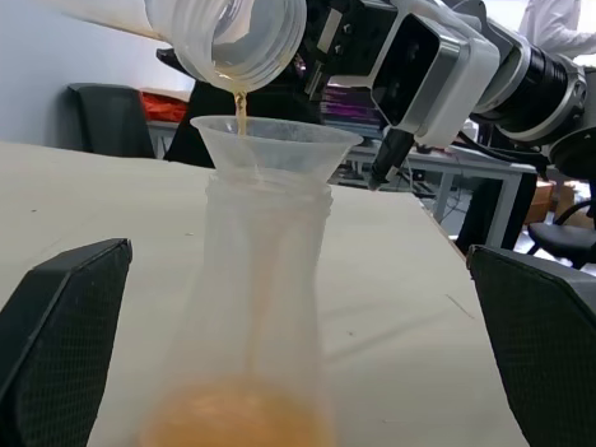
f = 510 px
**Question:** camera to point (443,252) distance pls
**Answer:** 21.6 inches

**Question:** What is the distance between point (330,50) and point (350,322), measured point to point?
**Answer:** 8.1 inches

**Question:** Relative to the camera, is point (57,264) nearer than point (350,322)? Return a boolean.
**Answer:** True

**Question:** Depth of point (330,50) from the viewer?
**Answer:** 8.3 inches

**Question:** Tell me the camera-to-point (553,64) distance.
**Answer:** 12.4 inches

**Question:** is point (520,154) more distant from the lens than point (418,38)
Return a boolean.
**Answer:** True

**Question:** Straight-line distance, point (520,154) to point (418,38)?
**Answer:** 8.9 inches

